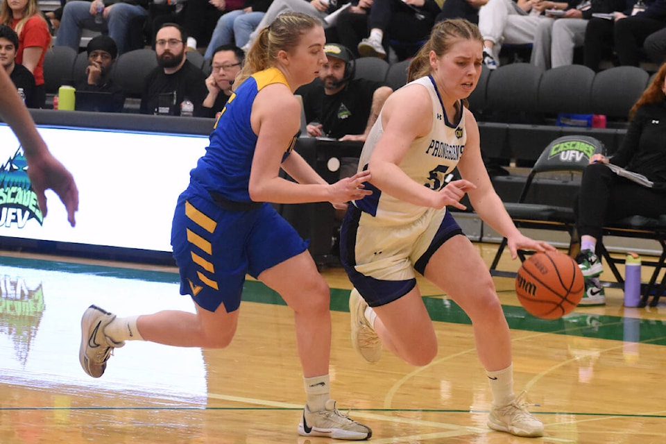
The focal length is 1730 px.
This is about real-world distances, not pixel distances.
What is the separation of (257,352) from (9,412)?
243 cm

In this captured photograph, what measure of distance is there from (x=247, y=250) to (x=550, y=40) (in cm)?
1210

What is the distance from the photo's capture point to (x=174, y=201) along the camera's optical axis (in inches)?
530

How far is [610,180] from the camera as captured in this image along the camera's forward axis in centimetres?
1240

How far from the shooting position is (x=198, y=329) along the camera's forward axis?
6.80 m

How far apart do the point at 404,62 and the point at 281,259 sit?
11.5 m

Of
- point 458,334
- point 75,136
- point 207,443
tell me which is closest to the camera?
point 207,443

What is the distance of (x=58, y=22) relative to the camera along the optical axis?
24.3 meters

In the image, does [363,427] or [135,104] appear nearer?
[363,427]

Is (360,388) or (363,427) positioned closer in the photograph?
(363,427)

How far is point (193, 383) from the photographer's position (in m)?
7.92

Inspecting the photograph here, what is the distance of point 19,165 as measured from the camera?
1427cm

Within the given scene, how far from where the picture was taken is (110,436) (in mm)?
6353

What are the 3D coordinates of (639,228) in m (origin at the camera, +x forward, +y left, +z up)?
(12.25, -2.17, -0.05)

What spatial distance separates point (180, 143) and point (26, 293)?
84.5 inches

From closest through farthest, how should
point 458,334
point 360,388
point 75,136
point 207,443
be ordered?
point 207,443 < point 360,388 < point 458,334 < point 75,136

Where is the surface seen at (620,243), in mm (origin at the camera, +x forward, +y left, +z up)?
(16440, -2731, -201)

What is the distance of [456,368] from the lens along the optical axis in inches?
343

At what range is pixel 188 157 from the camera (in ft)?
44.1

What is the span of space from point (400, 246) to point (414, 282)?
0.50ft

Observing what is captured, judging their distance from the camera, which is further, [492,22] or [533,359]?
[492,22]

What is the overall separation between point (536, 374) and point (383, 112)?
232 centimetres

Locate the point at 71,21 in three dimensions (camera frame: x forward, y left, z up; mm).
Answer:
(22789, 3448, 2635)
